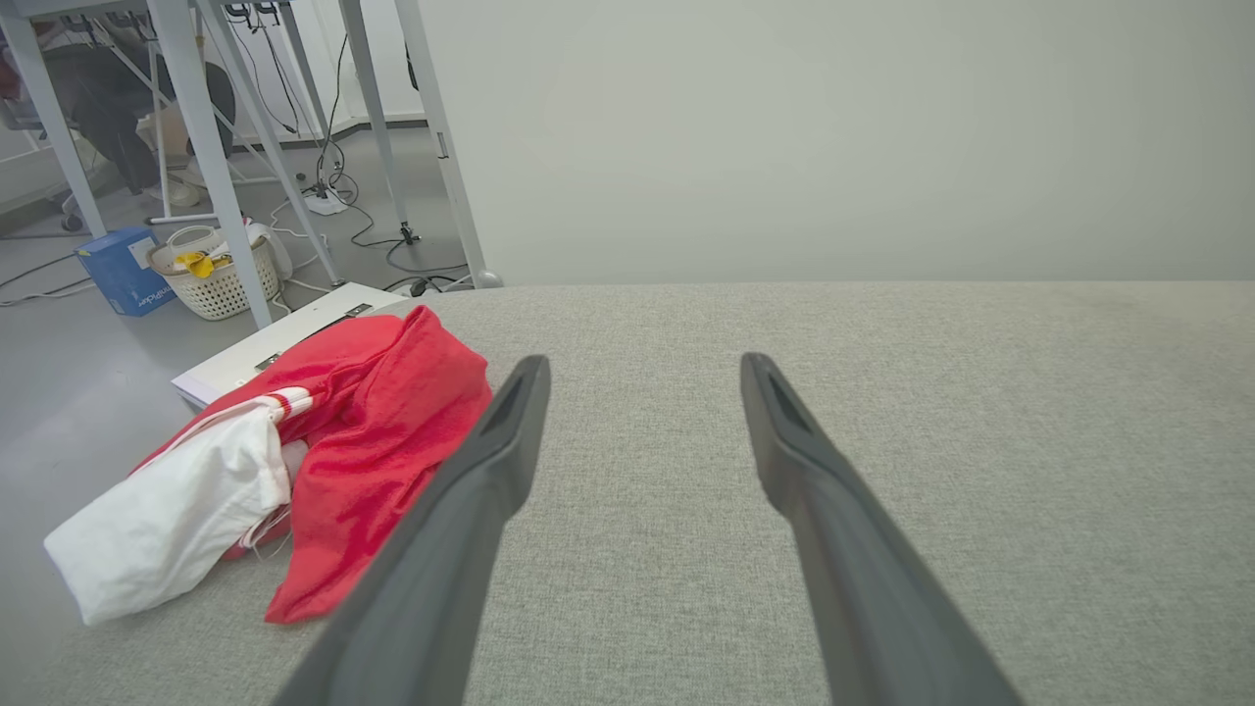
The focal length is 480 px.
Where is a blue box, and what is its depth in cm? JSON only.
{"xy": [132, 285], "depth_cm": 109.1}
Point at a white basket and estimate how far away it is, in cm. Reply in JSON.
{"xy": [211, 295], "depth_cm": 103.0}
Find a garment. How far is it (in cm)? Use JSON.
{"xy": [385, 376], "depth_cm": 23.1}
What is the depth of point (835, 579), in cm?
6.5
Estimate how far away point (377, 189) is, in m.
1.749
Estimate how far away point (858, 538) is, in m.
0.067
